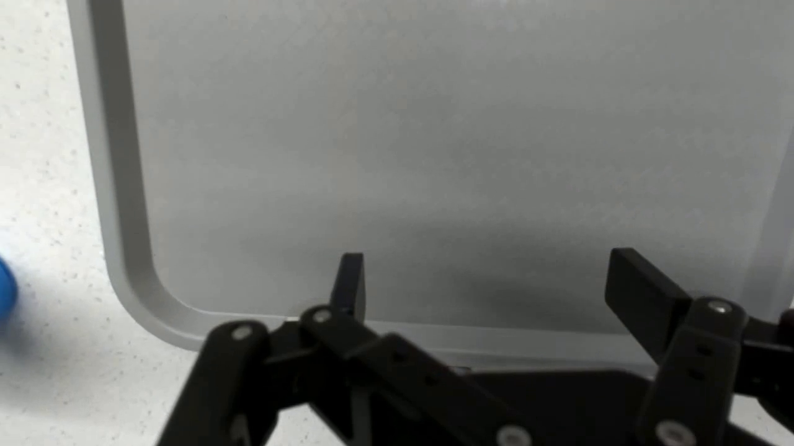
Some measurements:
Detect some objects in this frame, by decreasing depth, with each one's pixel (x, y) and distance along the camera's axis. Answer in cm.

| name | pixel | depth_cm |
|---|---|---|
| blue round object | [8, 284] | 28.8 |
| gray tray | [486, 161] | 26.7 |

